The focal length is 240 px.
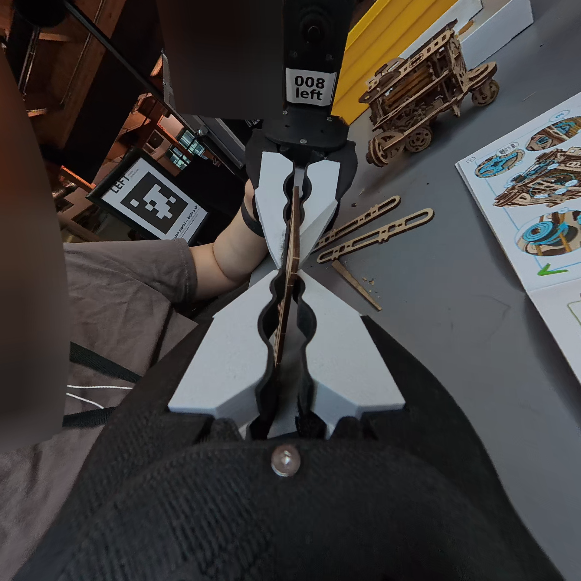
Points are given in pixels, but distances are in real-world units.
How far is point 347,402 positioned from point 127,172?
37.81 inches

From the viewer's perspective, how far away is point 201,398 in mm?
66

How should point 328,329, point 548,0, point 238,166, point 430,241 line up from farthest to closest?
point 238,166
point 548,0
point 430,241
point 328,329

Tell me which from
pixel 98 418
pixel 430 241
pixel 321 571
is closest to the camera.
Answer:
pixel 321 571

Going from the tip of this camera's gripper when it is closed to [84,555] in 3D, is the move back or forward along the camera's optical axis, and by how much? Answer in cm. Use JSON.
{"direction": "back", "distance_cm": 11.4}

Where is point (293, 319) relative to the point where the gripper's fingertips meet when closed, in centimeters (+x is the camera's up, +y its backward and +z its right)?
(-4.5, -11.6, 0.5)

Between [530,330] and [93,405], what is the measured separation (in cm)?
37.0

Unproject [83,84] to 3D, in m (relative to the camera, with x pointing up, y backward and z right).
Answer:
(3.388, -4.017, -3.413)

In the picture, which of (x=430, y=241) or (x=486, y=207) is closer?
(x=486, y=207)

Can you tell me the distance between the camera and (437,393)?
67 mm

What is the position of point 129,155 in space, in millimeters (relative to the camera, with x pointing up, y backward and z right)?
(427, -771, -509)

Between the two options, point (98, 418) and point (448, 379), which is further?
point (98, 418)

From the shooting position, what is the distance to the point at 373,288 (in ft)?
0.698

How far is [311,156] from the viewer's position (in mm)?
204

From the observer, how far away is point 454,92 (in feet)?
0.795

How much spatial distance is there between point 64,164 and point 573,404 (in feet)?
23.506

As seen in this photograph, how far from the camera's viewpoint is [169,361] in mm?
77

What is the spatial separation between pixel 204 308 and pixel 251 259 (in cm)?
22.3

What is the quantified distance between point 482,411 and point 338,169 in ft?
0.587

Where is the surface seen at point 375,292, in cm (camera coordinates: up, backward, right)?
(-0.2, -20.8, 7.3)

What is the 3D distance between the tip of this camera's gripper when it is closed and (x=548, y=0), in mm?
433

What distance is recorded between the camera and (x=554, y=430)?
0.100 metres

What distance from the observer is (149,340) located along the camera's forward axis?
32.8cm

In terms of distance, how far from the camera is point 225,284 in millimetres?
467

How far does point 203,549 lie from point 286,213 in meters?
0.163

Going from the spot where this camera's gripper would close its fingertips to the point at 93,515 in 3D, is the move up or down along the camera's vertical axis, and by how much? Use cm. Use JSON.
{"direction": "down", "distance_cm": 5.6}

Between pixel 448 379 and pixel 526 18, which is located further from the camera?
pixel 526 18
